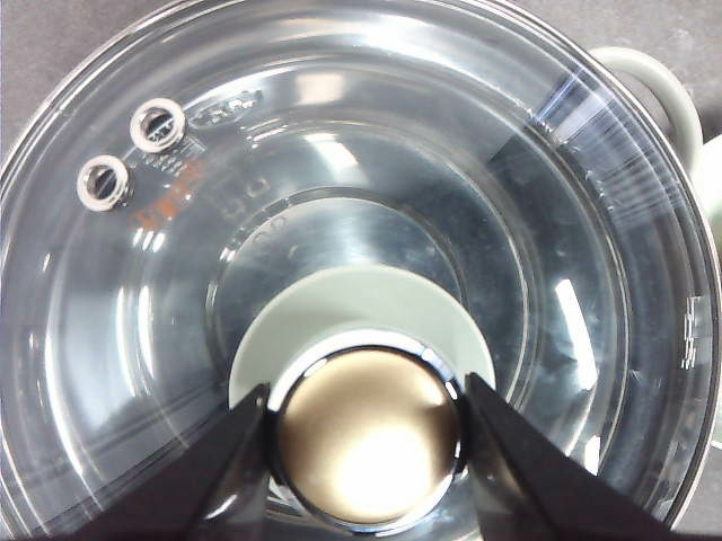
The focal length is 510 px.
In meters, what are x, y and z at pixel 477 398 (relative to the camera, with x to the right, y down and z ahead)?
(0.022, 0.028, 0.112)

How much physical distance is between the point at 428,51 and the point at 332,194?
101mm

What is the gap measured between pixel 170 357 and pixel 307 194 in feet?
0.335

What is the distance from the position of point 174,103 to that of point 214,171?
5.1 centimetres

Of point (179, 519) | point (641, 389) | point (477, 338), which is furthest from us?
point (641, 389)

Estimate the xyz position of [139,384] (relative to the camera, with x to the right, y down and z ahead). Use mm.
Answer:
(-105, 51, 228)

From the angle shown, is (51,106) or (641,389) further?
(641,389)

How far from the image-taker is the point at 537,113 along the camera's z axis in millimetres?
177

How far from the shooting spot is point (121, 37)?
156 mm

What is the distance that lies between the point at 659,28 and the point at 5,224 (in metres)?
0.355

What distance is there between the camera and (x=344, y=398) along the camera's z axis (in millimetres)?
111

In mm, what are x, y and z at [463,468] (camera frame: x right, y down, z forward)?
(20, 46, 118)

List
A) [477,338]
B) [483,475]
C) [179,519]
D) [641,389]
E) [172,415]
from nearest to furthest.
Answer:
1. [179,519]
2. [483,475]
3. [477,338]
4. [641,389]
5. [172,415]

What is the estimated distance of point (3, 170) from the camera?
155mm

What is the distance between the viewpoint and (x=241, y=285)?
262mm

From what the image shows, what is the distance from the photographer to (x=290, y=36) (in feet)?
0.532

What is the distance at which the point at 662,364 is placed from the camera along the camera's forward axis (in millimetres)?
182

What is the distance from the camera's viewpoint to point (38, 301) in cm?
17.3

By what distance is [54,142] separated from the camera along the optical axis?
0.511ft

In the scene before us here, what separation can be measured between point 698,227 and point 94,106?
19.4 centimetres

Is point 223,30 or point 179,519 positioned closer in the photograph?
point 179,519

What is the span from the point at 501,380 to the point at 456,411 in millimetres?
160

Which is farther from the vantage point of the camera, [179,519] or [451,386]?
[451,386]
